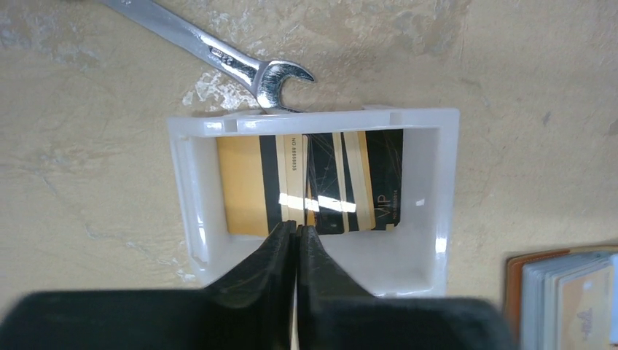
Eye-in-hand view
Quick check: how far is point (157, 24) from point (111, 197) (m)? It comes to 0.144 m.
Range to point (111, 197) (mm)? I'd say 260 mm.
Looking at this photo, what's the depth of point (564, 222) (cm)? It's 26.9 cm away.
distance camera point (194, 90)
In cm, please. It's about 24.0 cm away.
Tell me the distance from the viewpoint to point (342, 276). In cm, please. The camera is 8.4 cm from point (342, 276).
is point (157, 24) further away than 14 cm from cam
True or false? True
